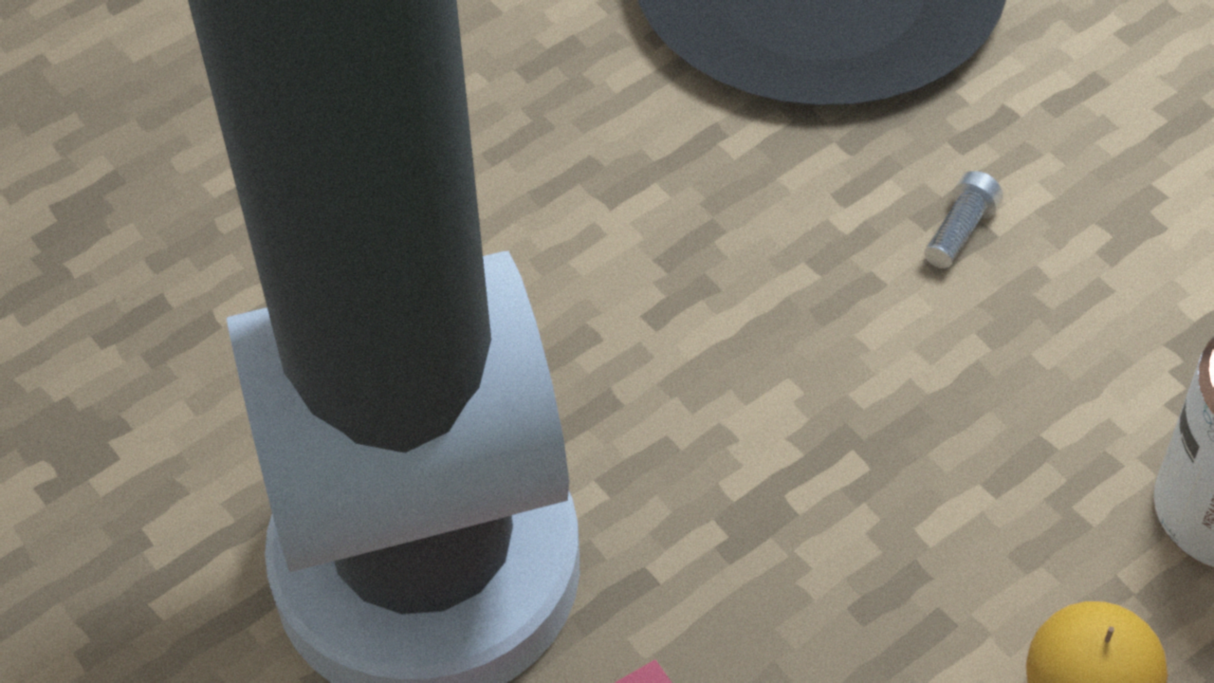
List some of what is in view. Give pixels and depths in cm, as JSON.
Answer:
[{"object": "bolt", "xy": [964, 216], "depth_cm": 106.9}]

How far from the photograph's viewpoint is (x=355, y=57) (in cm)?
62.5

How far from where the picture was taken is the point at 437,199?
2.306ft

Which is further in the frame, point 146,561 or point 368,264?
point 146,561

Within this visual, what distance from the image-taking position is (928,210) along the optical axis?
1097 mm

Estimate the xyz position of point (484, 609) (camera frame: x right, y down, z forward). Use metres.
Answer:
(-0.055, 0.120, 0.922)

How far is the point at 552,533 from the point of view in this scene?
0.944m

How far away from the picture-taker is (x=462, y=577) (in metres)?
0.908

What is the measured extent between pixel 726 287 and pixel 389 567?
0.885 ft

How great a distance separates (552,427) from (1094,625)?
0.256 metres

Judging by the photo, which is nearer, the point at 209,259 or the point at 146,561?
the point at 146,561

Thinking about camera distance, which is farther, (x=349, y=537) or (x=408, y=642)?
(x=408, y=642)

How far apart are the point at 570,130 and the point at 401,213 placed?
451 millimetres

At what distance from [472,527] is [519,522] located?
0.223 ft

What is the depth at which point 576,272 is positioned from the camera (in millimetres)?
1078

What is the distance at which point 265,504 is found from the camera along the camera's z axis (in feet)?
3.274

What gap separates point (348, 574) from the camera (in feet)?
3.011

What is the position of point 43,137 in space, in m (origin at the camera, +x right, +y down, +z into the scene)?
(-0.312, -0.113, 1.142)
